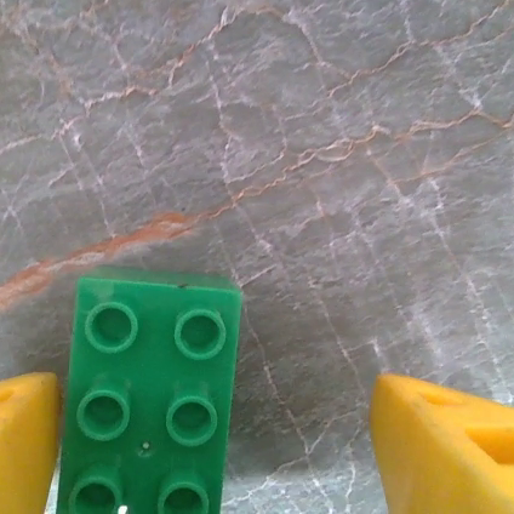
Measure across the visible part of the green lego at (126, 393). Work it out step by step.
True size ≈ 3.0 cm
Endpoints: (67, 388), (231, 404)
Apparent size = √((231 − 67)² + (404 − 388)²) = 165 px
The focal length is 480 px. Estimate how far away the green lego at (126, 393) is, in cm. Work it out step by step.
Depth = focal length × true size ÷ apparent size = 480 × 3.0 ÷ 165 = 8.7 cm
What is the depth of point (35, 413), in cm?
8.0
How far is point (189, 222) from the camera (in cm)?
10.9
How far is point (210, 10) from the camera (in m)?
0.109
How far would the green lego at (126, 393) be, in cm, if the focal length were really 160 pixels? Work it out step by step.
Depth = focal length × true size ÷ apparent size = 160 × 3.0 ÷ 165 = 2.9 cm
